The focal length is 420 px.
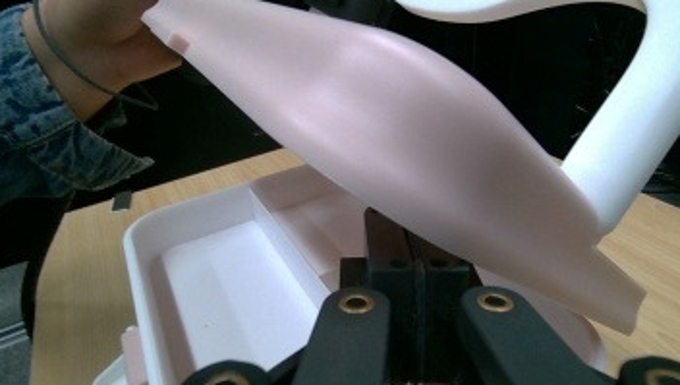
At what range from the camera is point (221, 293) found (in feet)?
0.759

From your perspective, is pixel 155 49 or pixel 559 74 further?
pixel 559 74

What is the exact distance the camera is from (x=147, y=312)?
0.189m

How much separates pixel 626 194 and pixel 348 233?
0.182m

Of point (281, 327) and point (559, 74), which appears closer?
point (281, 327)

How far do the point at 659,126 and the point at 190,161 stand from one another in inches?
33.73

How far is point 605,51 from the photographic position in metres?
1.609

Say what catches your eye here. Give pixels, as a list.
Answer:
- raised lid (391, 124)

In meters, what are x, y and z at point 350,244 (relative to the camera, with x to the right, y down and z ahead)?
(0.007, 0.032, 0.260)

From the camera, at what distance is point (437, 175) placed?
6.5 cm

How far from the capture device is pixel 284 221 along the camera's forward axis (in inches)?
11.21

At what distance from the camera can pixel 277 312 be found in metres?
0.216

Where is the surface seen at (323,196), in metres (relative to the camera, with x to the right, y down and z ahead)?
(-0.011, 0.003, 0.308)

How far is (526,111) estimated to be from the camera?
166.5 cm

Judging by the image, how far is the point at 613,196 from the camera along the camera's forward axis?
10.3cm

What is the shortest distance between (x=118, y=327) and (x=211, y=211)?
17.6cm

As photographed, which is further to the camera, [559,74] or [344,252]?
[559,74]

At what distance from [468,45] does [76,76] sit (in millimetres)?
1442
